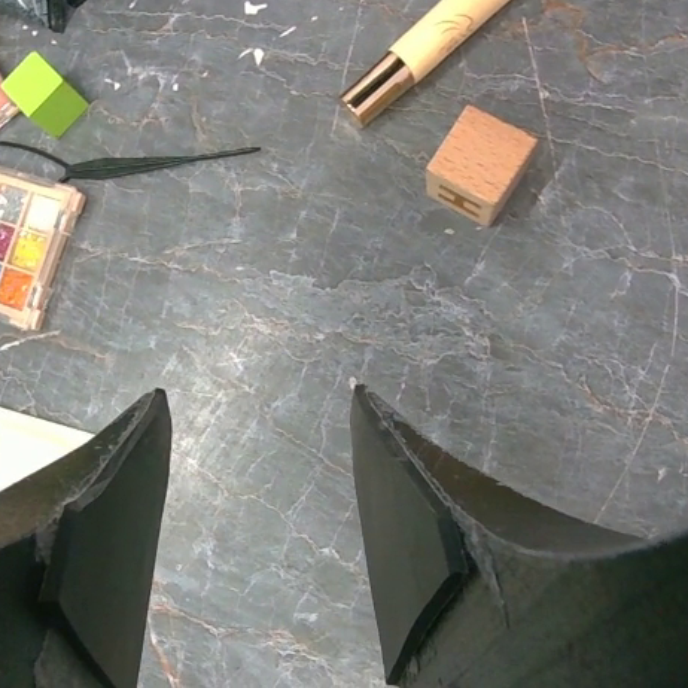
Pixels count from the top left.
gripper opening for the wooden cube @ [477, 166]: 3 cm
